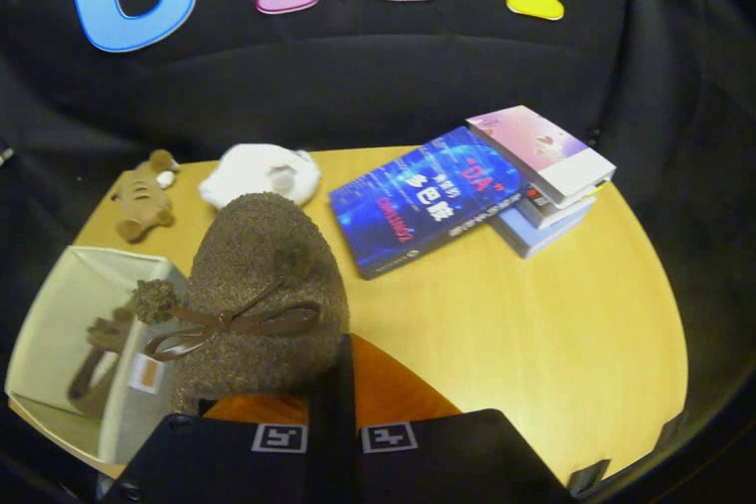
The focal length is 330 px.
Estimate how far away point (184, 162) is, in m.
0.793
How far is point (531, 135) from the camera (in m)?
0.481
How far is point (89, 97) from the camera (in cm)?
60.9
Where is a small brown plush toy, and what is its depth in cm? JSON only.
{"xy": [143, 199], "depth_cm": 55.6}
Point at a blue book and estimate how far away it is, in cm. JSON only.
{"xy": [422, 199], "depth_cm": 44.1}
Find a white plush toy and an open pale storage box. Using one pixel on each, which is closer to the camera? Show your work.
White plush toy: at (260, 174), depth ≈ 47.3 cm
Open pale storage box: at (74, 334), depth ≈ 29.9 cm
Comparison: 29.9 < 47.3
Answer: open pale storage box
